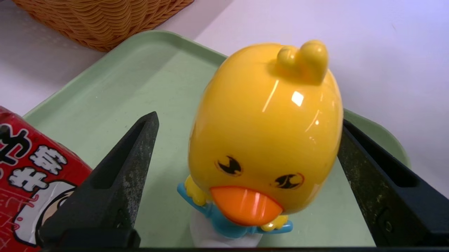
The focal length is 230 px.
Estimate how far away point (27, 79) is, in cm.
19.9
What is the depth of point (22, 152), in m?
0.086
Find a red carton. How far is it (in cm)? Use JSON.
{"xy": [44, 170], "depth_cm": 9.5}
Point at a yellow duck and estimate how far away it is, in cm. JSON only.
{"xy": [265, 137], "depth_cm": 5.6}
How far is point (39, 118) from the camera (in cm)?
17.1
